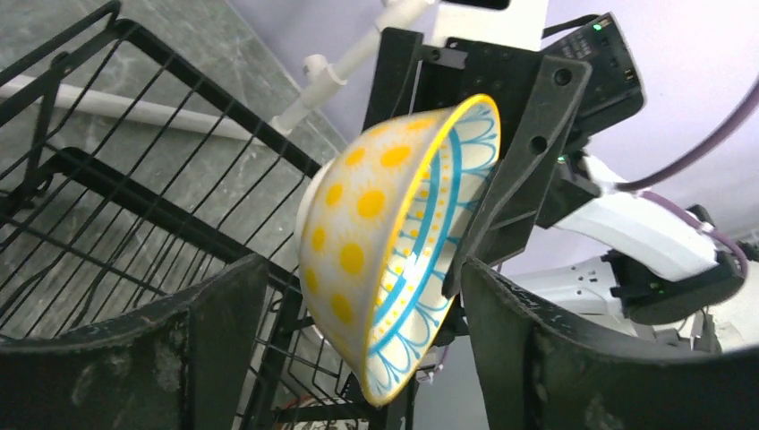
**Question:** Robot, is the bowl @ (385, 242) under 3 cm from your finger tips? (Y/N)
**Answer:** N

